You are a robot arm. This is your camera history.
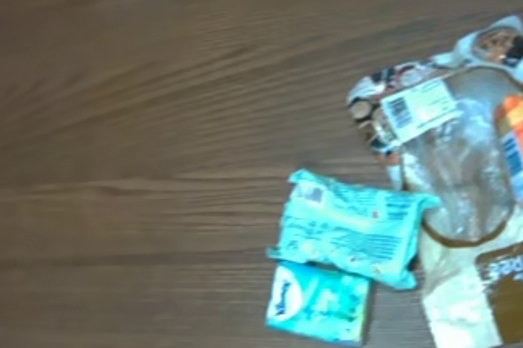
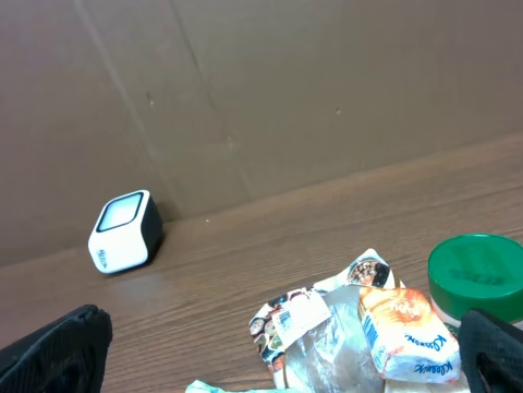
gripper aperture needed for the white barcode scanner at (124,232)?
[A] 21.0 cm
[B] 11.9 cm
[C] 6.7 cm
B
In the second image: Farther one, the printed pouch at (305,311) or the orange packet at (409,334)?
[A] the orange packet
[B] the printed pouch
B
